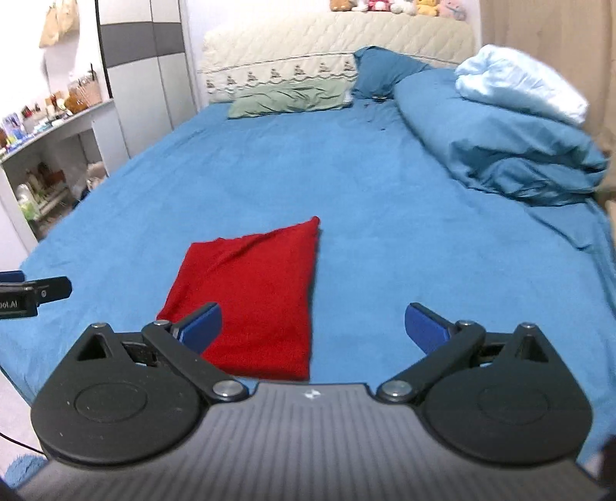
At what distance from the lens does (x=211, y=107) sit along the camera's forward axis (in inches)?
62.61

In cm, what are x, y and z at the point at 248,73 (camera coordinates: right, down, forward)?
(-40.2, -107.2, 153.4)

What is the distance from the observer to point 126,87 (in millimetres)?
1079

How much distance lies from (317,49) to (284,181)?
1302mm

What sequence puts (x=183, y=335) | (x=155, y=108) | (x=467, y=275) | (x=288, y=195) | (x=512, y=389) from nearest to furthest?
(x=512, y=389), (x=183, y=335), (x=467, y=275), (x=288, y=195), (x=155, y=108)

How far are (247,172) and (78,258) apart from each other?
1.601 ft

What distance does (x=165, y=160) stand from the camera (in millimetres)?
940

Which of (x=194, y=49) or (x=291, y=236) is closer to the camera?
(x=291, y=236)

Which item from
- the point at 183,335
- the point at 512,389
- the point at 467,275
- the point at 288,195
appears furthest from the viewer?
the point at 288,195

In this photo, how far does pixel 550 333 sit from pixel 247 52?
1930 mm

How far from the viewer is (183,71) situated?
1.625 meters

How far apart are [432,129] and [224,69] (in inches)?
56.70

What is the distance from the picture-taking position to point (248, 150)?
2.947ft

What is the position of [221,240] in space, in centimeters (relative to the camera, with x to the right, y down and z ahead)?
(-15.9, -0.9, 48.5)

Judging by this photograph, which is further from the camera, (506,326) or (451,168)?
(451,168)

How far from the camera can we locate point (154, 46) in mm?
1261

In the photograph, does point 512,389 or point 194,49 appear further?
point 194,49

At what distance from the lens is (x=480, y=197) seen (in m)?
0.543

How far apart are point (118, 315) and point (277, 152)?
2.162ft

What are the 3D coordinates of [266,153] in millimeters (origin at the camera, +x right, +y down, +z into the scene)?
(-145, -286, 858)

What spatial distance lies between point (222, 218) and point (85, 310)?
324 mm

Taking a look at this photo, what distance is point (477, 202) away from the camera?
53.2 cm

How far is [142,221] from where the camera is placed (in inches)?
23.01
